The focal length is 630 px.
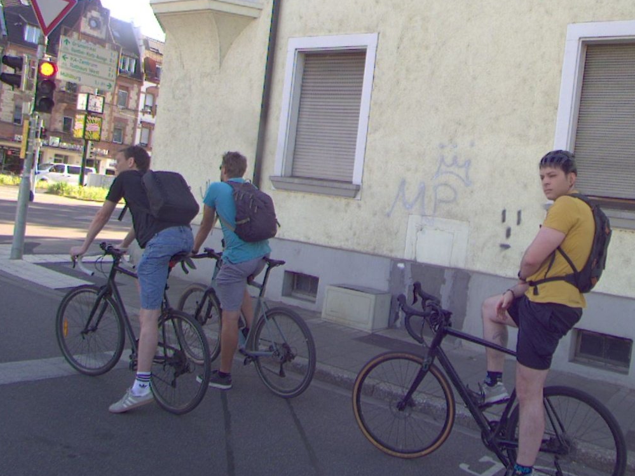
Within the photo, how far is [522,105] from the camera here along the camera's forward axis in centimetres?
676

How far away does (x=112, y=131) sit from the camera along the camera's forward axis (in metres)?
67.0

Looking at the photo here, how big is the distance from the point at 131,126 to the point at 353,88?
6398cm

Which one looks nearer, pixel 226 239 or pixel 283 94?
pixel 226 239

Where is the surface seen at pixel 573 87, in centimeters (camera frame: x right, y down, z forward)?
(275, -156, 642)

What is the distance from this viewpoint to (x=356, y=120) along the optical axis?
838cm

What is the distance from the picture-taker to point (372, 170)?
26.3 ft

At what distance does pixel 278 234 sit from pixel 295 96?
420 centimetres

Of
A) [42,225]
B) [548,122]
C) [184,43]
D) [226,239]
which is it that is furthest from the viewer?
[42,225]

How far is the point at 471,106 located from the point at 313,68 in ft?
8.77

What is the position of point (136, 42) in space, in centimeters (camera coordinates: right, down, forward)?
(-1935, -2060, 7080)

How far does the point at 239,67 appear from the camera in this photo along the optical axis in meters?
9.55

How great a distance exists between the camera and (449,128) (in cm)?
734

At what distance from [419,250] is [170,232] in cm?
384

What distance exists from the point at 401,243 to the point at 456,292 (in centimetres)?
97

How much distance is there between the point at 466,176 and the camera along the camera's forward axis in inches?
283

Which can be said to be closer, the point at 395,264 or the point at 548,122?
the point at 548,122

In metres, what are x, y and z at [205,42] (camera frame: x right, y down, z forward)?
(-1.69, -2.89, 9.86)

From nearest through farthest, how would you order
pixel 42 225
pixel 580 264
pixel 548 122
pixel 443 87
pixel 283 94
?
1. pixel 580 264
2. pixel 548 122
3. pixel 443 87
4. pixel 283 94
5. pixel 42 225

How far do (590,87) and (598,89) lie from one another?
0.34 ft

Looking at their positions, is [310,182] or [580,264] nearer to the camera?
[580,264]

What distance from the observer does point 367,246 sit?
8049 mm

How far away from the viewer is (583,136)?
6.48m
